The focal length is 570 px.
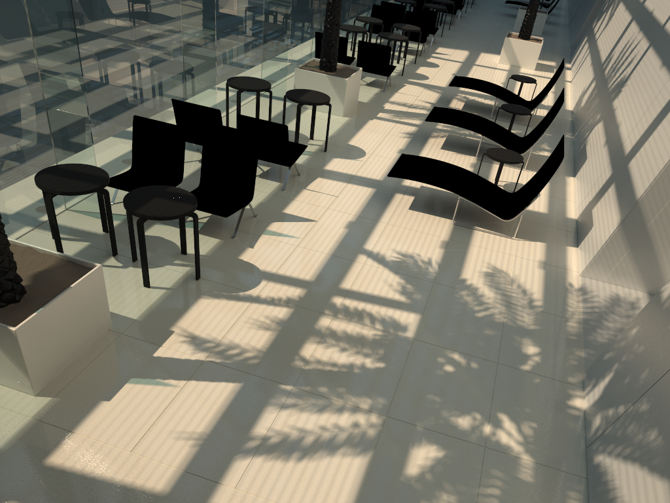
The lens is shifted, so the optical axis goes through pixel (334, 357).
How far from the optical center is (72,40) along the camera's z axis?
5.41 meters

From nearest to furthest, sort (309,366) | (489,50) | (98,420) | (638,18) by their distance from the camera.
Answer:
(98,420)
(309,366)
(638,18)
(489,50)

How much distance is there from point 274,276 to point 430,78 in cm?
973

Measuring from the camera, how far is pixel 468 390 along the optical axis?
507 centimetres

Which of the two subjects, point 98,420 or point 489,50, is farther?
point 489,50

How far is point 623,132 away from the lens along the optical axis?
801 centimetres

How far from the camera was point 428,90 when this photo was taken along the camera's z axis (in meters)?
12.6

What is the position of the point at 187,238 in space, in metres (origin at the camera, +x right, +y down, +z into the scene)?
(-1.68, -1.36, 6.50)

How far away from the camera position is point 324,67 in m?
10.4

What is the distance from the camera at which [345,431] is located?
14.8ft

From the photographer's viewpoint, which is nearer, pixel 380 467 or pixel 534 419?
pixel 380 467

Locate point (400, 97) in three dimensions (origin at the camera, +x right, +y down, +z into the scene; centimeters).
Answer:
(137, -546, 1196)

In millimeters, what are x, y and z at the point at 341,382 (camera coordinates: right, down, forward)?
(60, 211, 4944)

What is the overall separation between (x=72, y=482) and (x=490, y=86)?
37.3 feet

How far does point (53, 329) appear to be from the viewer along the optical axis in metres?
4.38

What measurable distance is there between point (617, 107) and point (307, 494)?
27.5ft

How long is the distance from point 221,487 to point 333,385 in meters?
1.38

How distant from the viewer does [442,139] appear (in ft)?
33.5

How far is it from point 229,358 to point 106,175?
7.89 ft

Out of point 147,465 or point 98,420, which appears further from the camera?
point 98,420

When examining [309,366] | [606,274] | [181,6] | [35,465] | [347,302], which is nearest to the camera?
[35,465]

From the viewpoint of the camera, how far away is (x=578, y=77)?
14215 mm

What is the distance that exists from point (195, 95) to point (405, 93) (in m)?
5.54
